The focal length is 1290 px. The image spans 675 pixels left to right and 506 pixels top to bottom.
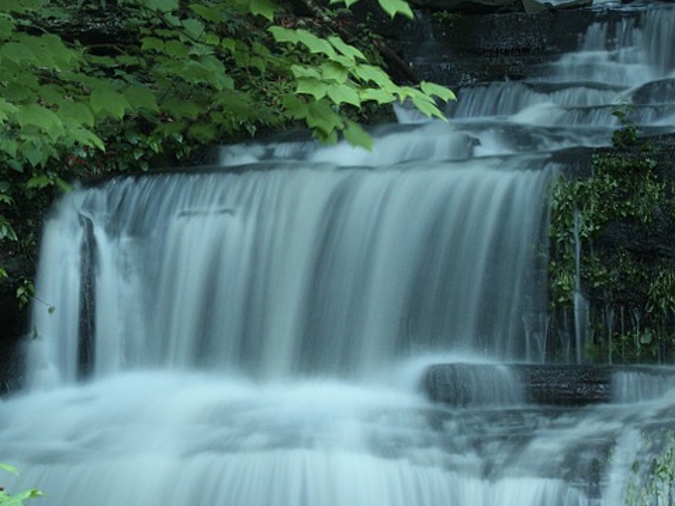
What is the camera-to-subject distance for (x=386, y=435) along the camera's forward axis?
723 centimetres

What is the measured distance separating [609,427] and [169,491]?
7.81ft

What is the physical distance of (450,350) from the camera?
28.4 ft

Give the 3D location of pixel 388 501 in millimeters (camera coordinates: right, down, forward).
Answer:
(261, 1265, 6544)

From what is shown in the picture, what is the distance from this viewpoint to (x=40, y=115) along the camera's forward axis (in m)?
5.02

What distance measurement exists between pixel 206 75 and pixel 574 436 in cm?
272

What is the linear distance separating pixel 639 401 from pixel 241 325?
2959 millimetres

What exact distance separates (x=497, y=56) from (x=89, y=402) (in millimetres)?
6433

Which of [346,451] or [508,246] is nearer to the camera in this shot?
[346,451]

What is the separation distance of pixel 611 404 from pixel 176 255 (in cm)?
348

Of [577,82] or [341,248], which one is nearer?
[341,248]

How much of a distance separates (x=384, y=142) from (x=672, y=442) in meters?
4.89

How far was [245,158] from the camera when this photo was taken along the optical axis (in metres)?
10.8

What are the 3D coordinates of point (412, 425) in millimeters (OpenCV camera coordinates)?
(431, 990, 7384)

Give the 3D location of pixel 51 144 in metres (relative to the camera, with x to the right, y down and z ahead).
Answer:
(-1.66, -0.63, 7.45)

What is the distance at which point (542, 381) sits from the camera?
7.62m

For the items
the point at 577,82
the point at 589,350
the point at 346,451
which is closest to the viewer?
the point at 346,451

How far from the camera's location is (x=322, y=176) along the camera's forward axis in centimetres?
958

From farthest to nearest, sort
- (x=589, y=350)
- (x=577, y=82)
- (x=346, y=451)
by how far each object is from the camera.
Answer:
(x=577, y=82), (x=589, y=350), (x=346, y=451)

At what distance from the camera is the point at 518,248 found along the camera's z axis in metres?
8.76

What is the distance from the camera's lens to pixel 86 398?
8734 mm

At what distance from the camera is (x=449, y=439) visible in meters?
7.00

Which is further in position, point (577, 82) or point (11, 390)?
point (577, 82)
